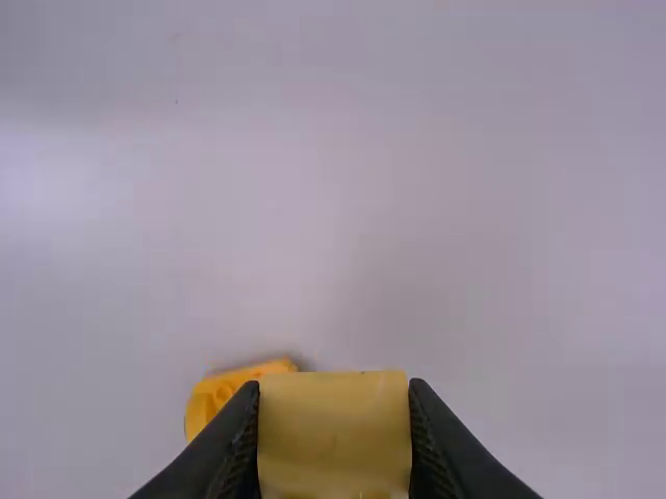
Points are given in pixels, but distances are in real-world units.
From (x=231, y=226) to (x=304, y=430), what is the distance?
0.15m

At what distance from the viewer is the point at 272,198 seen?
217mm

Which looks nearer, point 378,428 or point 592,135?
point 378,428

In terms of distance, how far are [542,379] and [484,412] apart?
0.03 metres

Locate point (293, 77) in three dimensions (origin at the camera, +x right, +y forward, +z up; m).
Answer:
(-0.021, 0.216, 0.094)

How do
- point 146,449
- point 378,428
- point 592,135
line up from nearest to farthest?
point 378,428 < point 592,135 < point 146,449

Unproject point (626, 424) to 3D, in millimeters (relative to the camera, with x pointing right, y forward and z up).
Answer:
(146, 202, -85)

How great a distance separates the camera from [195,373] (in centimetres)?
22.1

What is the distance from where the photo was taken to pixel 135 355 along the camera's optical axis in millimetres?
224

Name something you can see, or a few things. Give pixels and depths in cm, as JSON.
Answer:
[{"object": "plain yellow plastic block", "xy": [333, 430], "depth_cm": 8.2}]

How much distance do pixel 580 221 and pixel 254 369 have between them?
0.18m

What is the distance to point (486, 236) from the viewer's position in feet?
0.68

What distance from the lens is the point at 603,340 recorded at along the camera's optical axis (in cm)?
20.3

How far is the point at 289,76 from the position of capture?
0.710ft

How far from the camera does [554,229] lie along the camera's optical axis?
205mm

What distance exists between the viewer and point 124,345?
22.5 cm

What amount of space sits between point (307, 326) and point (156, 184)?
0.11 metres
